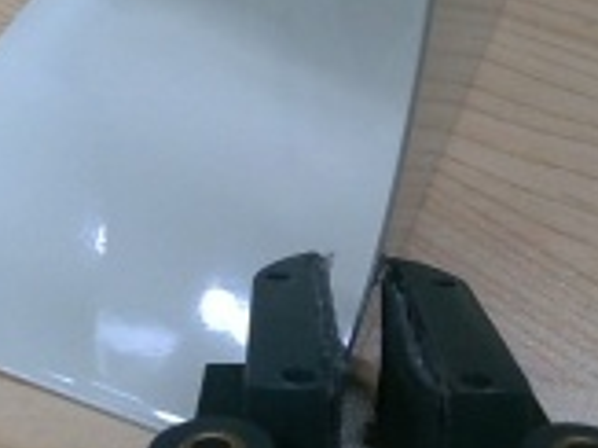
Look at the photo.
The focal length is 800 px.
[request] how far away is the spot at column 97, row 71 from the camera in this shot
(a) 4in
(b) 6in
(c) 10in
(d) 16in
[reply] (b)
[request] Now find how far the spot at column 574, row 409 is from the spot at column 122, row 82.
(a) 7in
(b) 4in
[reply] (b)
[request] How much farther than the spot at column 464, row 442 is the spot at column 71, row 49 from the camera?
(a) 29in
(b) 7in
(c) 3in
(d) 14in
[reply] (c)
